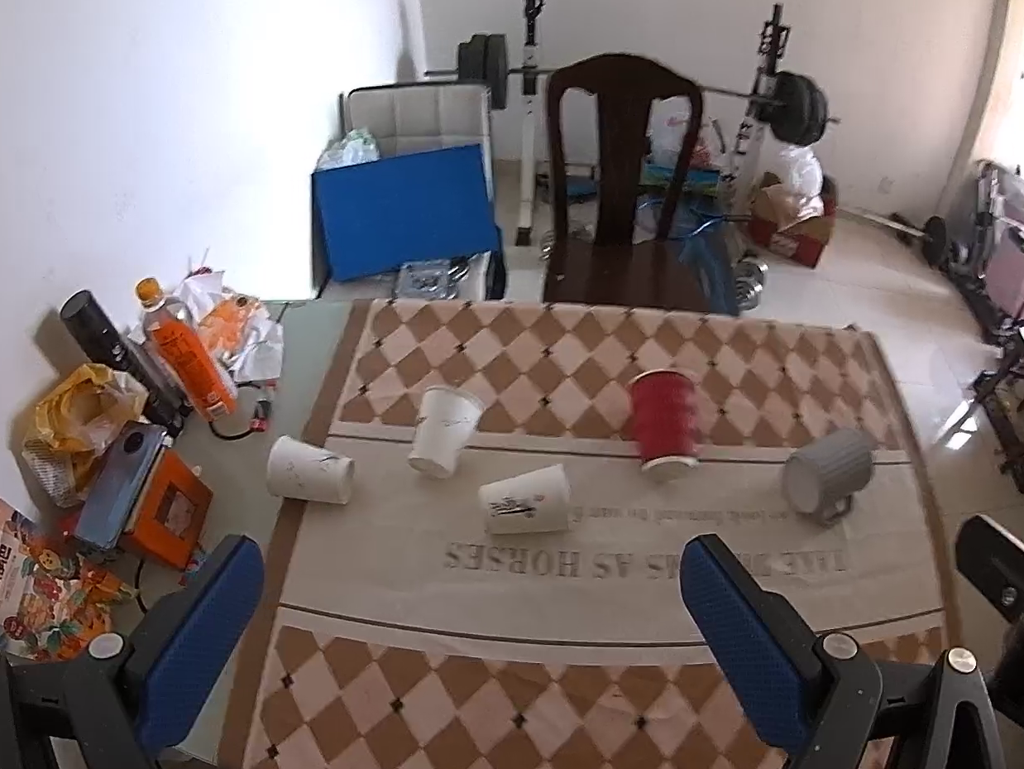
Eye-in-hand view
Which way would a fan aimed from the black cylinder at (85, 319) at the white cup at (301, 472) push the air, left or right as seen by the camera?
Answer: right
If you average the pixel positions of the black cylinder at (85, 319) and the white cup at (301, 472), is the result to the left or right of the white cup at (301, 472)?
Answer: left
